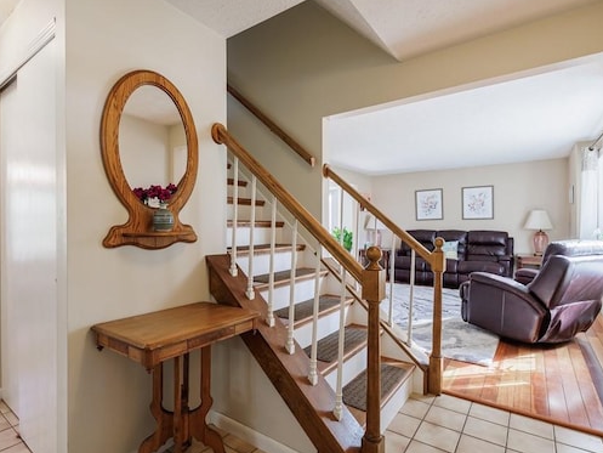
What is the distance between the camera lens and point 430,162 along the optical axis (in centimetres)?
623

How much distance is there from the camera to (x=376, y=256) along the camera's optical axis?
134 cm

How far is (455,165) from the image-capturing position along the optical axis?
21.5 ft

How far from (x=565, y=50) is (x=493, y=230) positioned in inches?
203

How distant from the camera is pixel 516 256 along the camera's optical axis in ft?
19.5

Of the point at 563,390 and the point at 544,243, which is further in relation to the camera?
the point at 544,243

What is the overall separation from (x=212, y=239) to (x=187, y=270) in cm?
23

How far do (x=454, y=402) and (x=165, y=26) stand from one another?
9.24ft

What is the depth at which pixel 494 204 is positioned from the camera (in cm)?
638

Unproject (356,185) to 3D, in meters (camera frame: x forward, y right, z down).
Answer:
(7.17, 1.19, -0.90)

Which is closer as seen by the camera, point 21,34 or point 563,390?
point 21,34

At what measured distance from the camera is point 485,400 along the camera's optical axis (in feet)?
7.07

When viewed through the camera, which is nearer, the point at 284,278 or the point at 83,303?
the point at 83,303

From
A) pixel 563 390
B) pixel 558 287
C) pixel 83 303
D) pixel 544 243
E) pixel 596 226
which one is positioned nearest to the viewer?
pixel 83 303

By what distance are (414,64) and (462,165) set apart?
16.0ft

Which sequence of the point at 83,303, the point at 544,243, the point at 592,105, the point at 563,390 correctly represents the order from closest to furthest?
the point at 83,303
the point at 563,390
the point at 592,105
the point at 544,243

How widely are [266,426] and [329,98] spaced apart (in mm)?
2347

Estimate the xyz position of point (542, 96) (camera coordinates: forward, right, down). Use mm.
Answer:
(3221, 2360, -1270)

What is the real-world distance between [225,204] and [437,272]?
4.77 feet

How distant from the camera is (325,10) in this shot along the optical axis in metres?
2.72

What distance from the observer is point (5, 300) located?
6.71ft

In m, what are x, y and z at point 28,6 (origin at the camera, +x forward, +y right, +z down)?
(1.60, -1.34, -1.07)

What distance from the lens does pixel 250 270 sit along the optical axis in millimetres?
1747
